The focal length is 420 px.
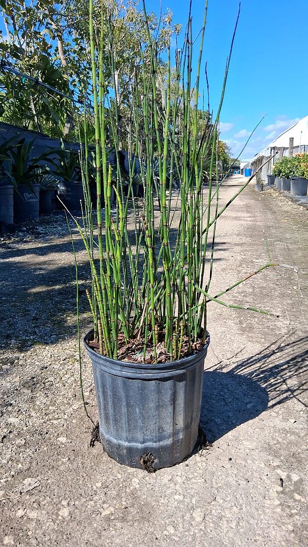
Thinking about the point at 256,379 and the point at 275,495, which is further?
the point at 256,379

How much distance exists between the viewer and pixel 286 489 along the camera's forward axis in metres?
1.12

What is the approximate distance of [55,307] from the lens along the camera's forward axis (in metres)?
2.42

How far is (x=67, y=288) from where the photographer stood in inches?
110

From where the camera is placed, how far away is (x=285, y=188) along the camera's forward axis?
11453mm

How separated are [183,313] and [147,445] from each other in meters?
0.38

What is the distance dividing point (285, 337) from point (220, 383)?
0.57 meters

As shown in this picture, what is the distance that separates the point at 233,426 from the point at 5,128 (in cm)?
472

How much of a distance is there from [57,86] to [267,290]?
18.7ft

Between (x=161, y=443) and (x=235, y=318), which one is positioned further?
(x=235, y=318)

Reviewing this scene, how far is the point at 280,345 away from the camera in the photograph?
197 centimetres

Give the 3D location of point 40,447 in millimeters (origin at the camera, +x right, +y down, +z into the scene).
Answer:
(-347, 534, 1291)

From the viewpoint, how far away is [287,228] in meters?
5.52

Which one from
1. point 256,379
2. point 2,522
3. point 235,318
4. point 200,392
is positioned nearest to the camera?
point 2,522

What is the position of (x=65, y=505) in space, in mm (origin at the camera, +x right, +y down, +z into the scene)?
(-225, 593, 1075)

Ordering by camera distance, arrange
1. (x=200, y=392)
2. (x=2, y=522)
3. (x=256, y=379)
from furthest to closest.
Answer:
(x=256, y=379)
(x=200, y=392)
(x=2, y=522)

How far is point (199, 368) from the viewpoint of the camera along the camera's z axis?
46.5 inches

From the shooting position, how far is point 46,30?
7.30 meters

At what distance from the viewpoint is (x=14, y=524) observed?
1.02 m

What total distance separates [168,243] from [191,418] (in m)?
0.52

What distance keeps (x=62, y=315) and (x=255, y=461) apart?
1.37 meters

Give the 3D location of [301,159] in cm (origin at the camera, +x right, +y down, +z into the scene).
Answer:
(345, -266, 989)

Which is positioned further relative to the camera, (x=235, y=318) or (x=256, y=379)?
(x=235, y=318)
